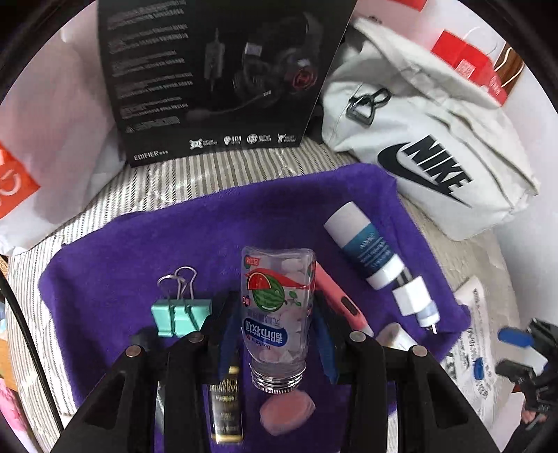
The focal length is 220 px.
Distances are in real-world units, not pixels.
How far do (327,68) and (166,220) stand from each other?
203 mm

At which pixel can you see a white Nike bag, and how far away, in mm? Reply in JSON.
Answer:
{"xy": [429, 146], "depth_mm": 179}

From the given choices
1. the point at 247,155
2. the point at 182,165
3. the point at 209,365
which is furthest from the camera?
the point at 247,155

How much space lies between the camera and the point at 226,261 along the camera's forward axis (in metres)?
0.166

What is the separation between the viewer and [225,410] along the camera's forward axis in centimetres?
10.9

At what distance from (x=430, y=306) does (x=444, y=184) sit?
0.483 ft

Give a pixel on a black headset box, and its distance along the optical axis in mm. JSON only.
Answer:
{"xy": [216, 80], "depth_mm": 143}

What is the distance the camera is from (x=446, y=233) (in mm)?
247

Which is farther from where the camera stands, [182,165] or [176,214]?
[182,165]

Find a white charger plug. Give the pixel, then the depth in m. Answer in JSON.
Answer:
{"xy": [413, 296], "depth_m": 0.158}

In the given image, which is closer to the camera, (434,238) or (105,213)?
(105,213)

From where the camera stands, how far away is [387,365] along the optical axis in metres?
0.065

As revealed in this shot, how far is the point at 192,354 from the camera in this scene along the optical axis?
0.216 feet

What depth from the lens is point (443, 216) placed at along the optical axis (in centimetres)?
22.6

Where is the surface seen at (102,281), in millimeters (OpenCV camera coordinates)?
(-136, 31, 125)

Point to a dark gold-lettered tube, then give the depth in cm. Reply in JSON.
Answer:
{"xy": [226, 408], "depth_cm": 10.9}

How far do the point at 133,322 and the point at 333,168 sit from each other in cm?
26.8

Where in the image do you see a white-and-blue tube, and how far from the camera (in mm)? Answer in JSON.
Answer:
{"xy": [366, 244], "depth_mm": 161}

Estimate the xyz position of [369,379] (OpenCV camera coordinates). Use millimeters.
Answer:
(30, 45, 54)

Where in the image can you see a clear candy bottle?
[277,307]

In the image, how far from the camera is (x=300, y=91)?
0.177 m

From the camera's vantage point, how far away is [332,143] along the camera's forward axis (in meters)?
0.251

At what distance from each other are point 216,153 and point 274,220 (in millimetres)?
113
